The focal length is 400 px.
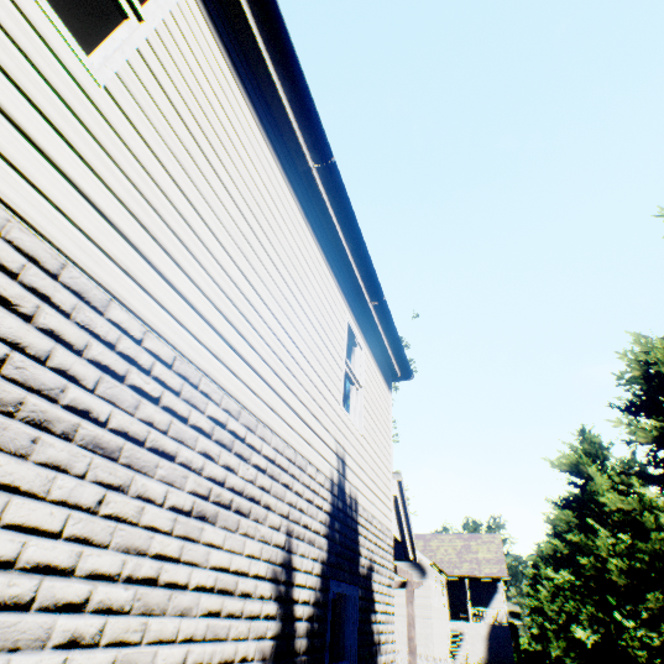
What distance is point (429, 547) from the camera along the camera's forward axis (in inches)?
1589

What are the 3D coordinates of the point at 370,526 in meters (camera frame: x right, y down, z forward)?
(0.56, 2.80, 5.64)

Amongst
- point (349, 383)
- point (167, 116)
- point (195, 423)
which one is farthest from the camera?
point (349, 383)

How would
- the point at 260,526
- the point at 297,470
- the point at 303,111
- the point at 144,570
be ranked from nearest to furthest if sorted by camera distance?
the point at 144,570 < the point at 260,526 < the point at 297,470 < the point at 303,111

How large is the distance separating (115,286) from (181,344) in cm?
53

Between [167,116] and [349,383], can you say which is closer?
[167,116]

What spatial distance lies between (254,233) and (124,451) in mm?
2222

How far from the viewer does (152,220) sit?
2371 mm

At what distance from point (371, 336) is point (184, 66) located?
532 cm

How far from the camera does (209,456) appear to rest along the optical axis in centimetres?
253

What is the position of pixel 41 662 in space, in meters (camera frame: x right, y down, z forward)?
(-1.07, 1.22, 1.46)

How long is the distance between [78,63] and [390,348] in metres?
6.65

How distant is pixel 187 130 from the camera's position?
2843mm

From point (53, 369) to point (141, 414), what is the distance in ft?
1.68

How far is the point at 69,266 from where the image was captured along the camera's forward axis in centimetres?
182

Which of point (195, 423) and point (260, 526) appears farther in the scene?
point (260, 526)

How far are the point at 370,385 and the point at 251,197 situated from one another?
13.5ft

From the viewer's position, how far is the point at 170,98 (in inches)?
107

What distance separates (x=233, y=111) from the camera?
11.6 feet

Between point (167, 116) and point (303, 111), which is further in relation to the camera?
point (303, 111)

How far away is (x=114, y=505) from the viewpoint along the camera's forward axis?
184 cm

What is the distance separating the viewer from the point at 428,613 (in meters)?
26.7

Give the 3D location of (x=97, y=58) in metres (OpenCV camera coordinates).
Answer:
(-1.28, -1.49, 2.22)
